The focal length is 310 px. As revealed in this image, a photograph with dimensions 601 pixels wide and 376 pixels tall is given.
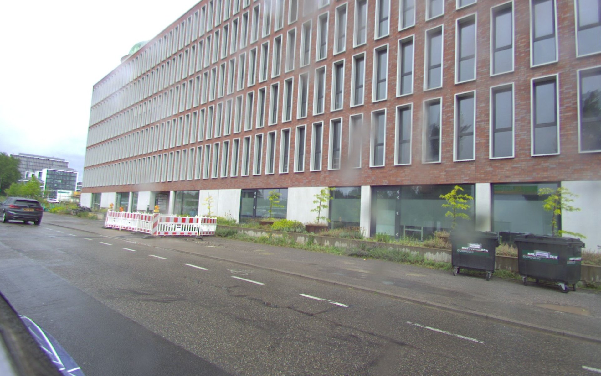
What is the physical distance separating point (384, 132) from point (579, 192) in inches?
379

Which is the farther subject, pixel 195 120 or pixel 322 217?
pixel 195 120

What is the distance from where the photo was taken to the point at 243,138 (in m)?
23.7

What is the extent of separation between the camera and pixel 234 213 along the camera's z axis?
932 inches

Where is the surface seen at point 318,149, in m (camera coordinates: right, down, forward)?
(1.39, -2.20, 19.05)

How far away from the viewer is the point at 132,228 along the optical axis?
16931mm

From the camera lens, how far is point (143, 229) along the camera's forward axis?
52.6 ft

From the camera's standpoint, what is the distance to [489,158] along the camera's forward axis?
12.6 metres

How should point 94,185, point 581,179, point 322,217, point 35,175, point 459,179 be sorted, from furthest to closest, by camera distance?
1. point 35,175
2. point 94,185
3. point 322,217
4. point 459,179
5. point 581,179

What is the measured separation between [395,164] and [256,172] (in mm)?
10768

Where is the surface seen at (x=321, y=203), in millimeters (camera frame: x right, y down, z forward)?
(1491, 948, 18109)

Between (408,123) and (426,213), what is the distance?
6261 millimetres

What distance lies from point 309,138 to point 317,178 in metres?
2.59

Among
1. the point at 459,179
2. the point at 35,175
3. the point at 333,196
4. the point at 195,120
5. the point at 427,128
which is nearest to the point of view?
the point at 459,179

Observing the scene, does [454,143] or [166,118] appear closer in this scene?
[454,143]

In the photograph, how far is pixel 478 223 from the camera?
41.5 feet

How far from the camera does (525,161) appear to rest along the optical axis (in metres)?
11.8

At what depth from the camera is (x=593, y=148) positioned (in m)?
10.6

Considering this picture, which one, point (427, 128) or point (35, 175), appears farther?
point (35, 175)

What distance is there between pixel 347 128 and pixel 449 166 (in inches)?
231

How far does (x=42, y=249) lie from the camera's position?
338 inches

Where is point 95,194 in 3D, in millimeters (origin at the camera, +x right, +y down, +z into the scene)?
(-30702, 1111, 47904)

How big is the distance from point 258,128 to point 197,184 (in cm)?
869
